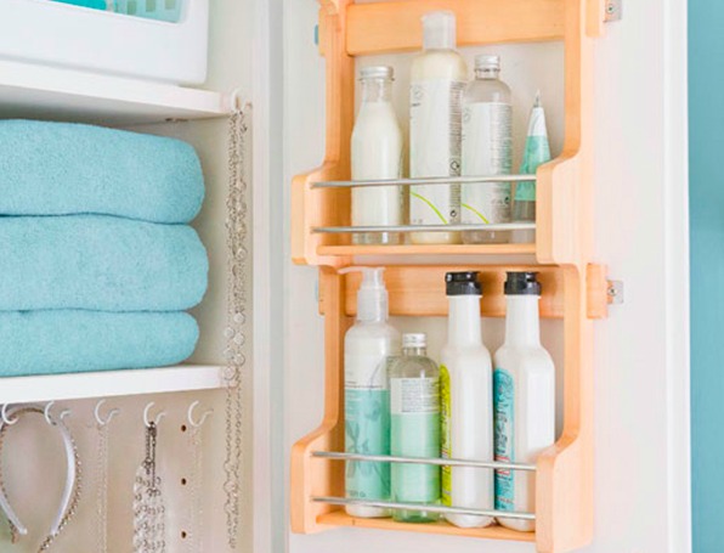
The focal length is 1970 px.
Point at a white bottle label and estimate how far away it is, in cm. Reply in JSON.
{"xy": [435, 150], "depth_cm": 168.2}
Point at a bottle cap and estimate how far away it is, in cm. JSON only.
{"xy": [371, 294], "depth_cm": 170.8}
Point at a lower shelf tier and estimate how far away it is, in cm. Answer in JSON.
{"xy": [424, 528], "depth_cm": 166.7}
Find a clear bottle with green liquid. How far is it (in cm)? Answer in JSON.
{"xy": [416, 429], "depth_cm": 167.8}
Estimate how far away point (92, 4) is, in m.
1.769
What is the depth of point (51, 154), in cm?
170.2
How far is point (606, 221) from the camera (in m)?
1.661
